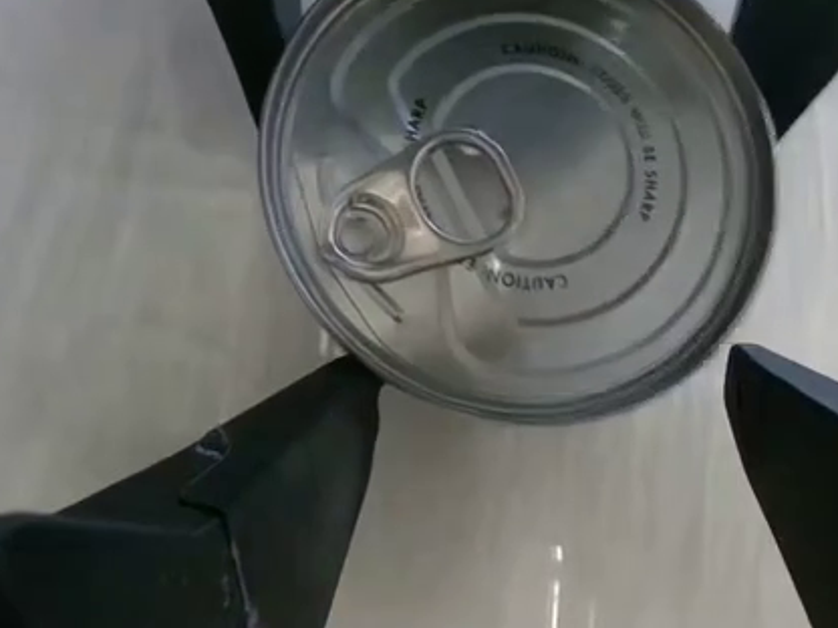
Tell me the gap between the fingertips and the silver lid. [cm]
4.1 centimetres, roughly.
